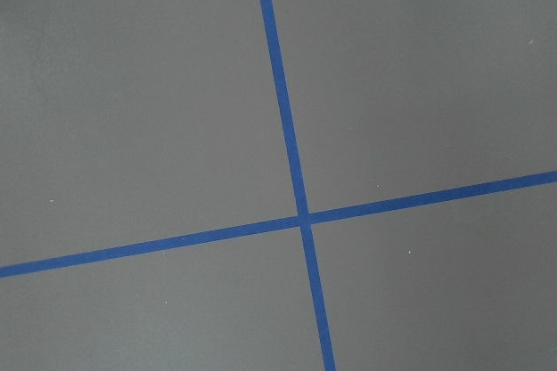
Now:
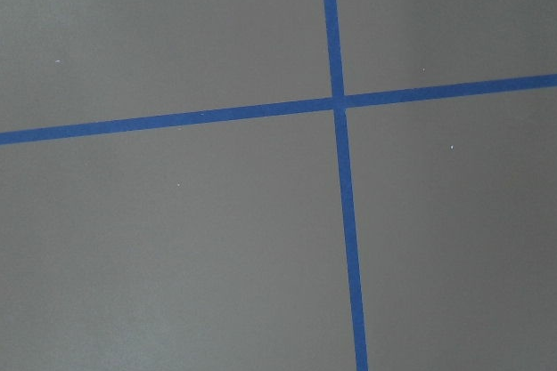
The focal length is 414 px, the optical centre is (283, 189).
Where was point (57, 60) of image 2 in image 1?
[50, 200]
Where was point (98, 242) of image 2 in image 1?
[96, 358]
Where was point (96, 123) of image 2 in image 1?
[88, 252]
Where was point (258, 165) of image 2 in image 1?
[236, 280]
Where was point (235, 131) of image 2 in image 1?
[214, 251]
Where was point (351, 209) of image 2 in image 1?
[324, 314]
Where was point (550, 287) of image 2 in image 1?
out of view
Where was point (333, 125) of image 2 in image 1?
[301, 240]
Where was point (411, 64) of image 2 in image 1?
[366, 182]
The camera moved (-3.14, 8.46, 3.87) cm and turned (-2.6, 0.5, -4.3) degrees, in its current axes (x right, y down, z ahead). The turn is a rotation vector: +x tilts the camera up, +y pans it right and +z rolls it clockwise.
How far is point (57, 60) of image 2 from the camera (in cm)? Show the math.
In image 1: (50, 200)
Lens distortion: small
Without the rotation = (50, 200) rotated by (2.6, -0.5, 4.3) degrees = (46, 163)
Disparity in y = 163 − 60 = 103 px
Pixels from centre = 163 − 189 = -26 px
Depth = (focal length × move down − pixels from centre × move ahead) ÷ disparity = (414 × 8.46 − (-26) × 3.87) ÷ 103 = (3502.44 − (-100.62)) ÷ 103 = 3603.06 ÷ 103 = 35.0 cm
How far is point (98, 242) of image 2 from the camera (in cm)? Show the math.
In image 1: (96, 358)
Lens distortion: small
Without the rotation = (96, 358) rotated by (2.6, -0.5, 4.3) degrees = (83, 323)
Disparity in y = 323 − 242 = 81 px
Pixels from centre = 323 − 189 = 134 px
Depth = (focal length × move down − pixels from centre × move ahead) ÷ disparity = (414 × 8.46 − 134 × 3.87) ÷ 81 = (3502.44 − 518.58) ÷ 81 = 2983.86 ÷ 81 = 36.8 cm
